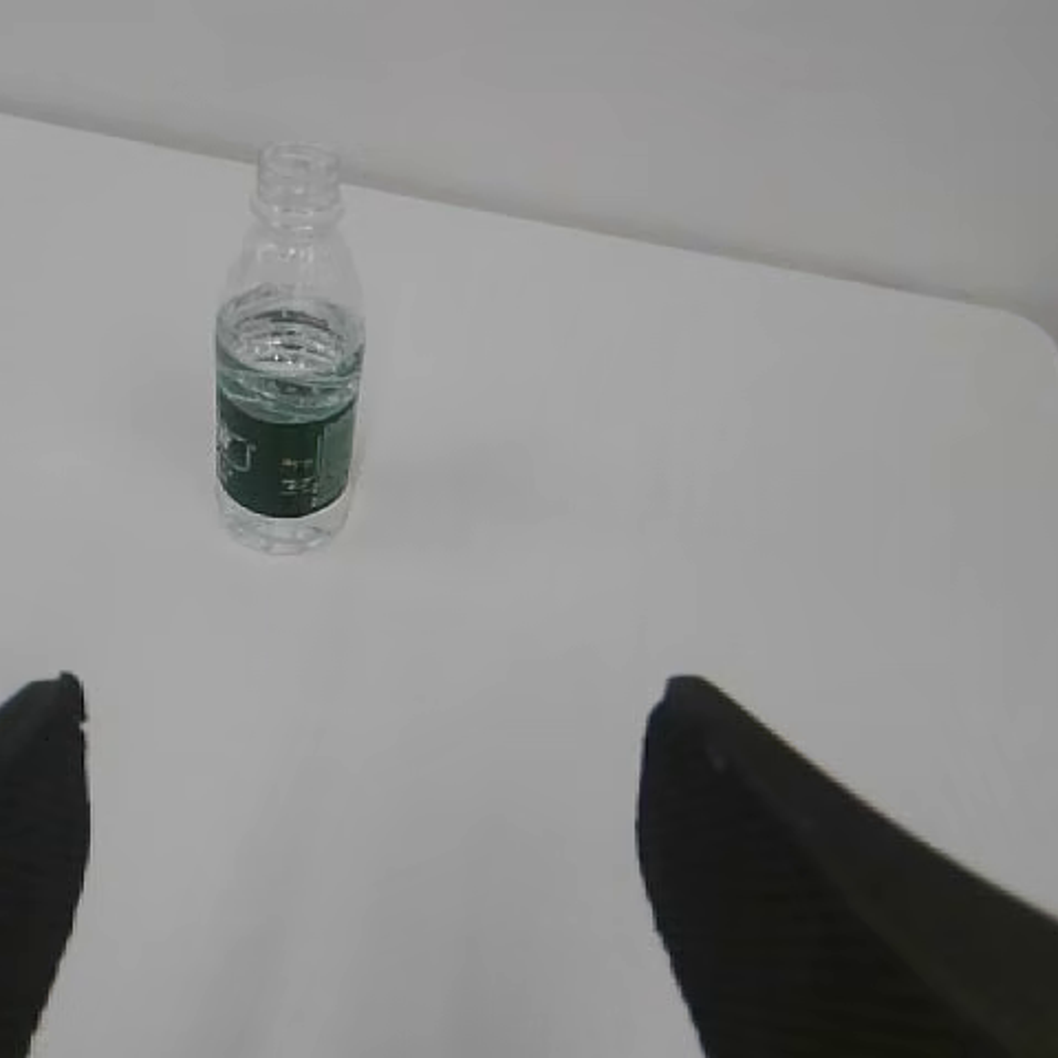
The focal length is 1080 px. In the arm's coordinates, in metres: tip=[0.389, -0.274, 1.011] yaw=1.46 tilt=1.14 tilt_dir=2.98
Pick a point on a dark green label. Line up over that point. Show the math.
Dark green label: at (289, 457)
Going straight down, the gripper lands: below the picture
Offset right in the picture ≈ 0.001 m
Offset up in the picture ≈ 0.233 m
Picture right, in the arm's axes = (cos(yaw), sin(yaw)) = (cos(1.46), sin(1.46)) = (0.111, 0.994)
Picture up, in the arm's axes = (-sin(yaw), cos(yaw)) = (-0.994, 0.111)
Move = offset right * picture right + offset up * picture up = 0.001 * (0.111, 0.994) + 0.233 * (-0.994, 0.111) = (-0.231, 0.027) m
New position = tip + move = (0.389, -0.274) + (-0.231, 0.027) = (0.158, -0.247) m
Distance to move = sqrt((-0.231)^2 + 0.027^2) = 0.233 m
Lined up already (within 0.02 m)? 0.233 >= 0.02, so no
